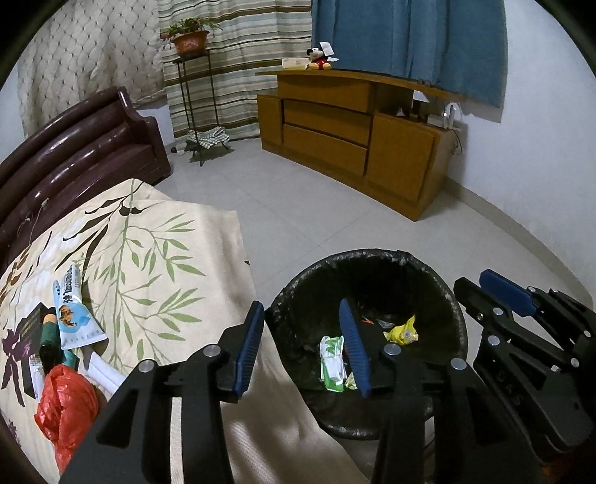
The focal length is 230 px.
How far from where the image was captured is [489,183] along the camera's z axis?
105.4 cm

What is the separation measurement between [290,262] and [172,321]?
2.728 feet

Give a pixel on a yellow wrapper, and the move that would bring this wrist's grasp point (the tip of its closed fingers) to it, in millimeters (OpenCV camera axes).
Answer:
[404, 331], offset (153, 86, 168)

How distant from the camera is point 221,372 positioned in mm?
68

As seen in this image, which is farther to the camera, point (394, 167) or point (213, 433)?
point (394, 167)

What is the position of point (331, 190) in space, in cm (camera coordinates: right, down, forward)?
(17.9, -35.4, 132.0)

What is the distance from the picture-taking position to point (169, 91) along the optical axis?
4.905ft

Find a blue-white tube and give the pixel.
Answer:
(71, 313)

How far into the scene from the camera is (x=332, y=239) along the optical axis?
1.044m

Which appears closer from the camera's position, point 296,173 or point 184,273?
point 184,273

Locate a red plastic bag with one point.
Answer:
(65,406)

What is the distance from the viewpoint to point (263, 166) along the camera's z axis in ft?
5.176

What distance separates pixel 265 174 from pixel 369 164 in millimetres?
709

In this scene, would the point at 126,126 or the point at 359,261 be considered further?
the point at 126,126

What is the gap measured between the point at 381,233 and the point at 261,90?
1.650 m

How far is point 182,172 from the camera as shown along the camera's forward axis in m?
1.634

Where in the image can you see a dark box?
[30,328]

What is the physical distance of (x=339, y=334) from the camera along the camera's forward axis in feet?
1.078

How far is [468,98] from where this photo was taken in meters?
0.839

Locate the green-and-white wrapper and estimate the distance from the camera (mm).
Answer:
(332,363), 282 mm

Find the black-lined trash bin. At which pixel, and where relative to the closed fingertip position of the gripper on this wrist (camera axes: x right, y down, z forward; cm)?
[373, 255], offset (10.1, -2.7, 18.2)

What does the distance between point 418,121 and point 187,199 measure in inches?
55.87

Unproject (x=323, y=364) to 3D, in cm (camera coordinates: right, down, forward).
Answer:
(3.0, 15.4, 28.2)
